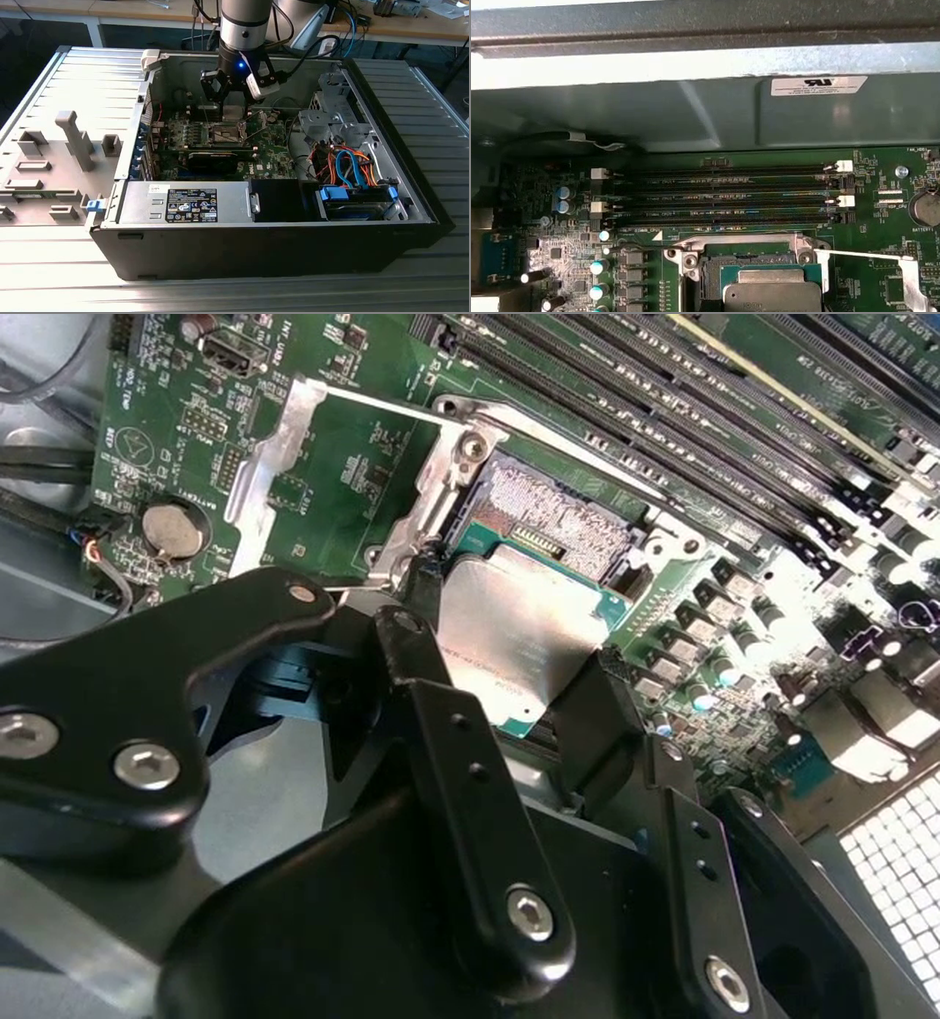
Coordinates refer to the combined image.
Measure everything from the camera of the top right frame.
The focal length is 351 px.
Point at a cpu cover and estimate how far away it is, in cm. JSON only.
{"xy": [916, 294], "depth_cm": 16.4}
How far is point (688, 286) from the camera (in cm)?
21.4
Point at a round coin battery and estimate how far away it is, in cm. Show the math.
Pixel: (927, 206)
Edges: (929, 190), (929, 227)
Apparent size = 227 - 190 = 37 px
True size ≈ 2.2 cm
Depth = focal length * true size / apparent size = 351 * 2.2 / 37 = 20.9 cm
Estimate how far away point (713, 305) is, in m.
0.142
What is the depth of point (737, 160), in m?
0.224
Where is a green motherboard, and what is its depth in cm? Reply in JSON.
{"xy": [889, 180], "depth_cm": 22.0}
